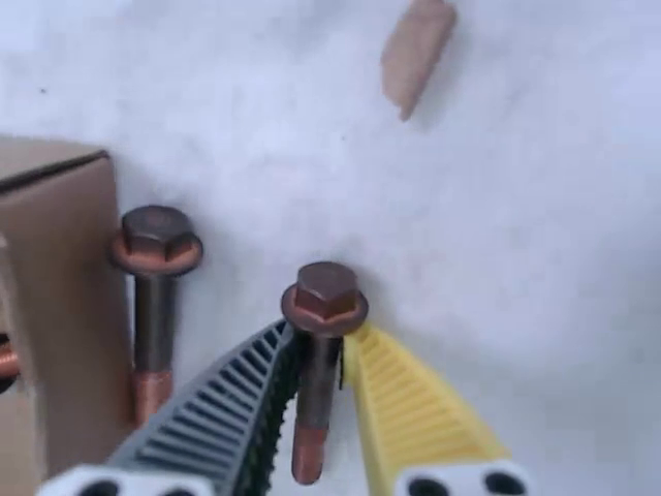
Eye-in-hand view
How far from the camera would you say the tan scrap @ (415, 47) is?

114 mm

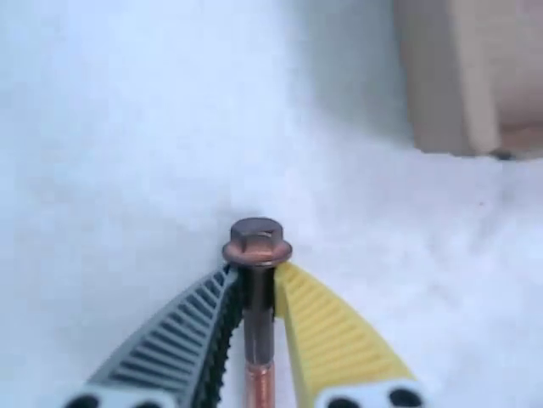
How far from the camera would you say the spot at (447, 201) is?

143 mm

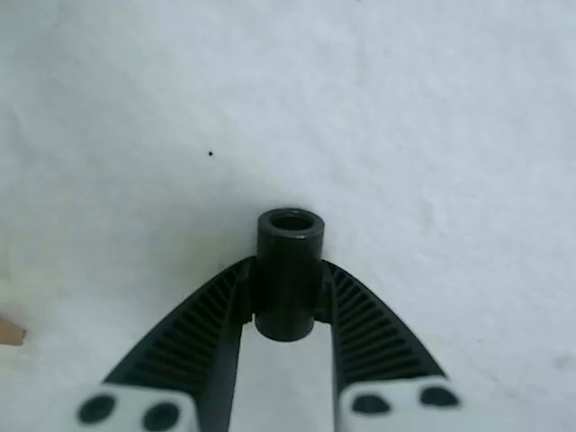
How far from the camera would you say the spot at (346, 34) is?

126 mm

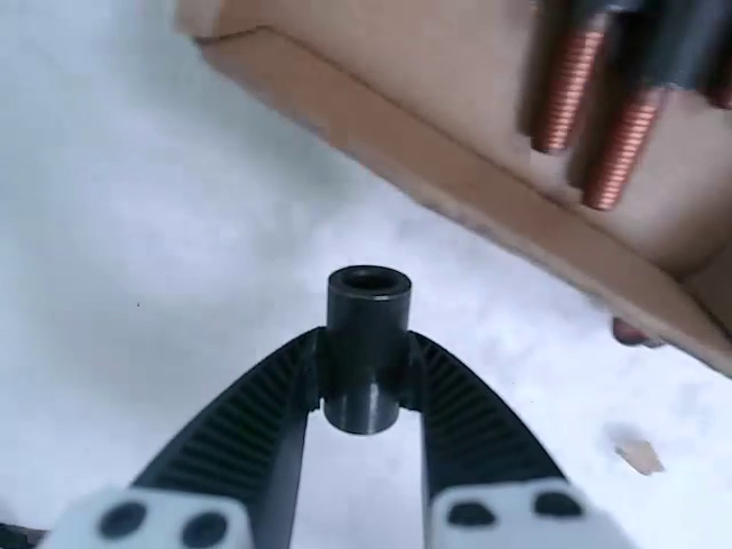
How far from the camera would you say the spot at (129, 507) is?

75 mm

